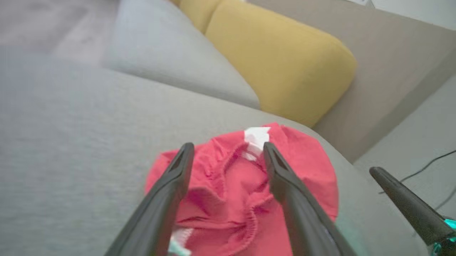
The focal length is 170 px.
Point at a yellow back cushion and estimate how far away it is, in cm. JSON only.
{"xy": [295, 63], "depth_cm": 68.4}
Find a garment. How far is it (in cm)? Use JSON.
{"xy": [230, 209], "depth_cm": 16.2}
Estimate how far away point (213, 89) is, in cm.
59.1
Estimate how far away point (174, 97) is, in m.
0.325
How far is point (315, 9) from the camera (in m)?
0.981
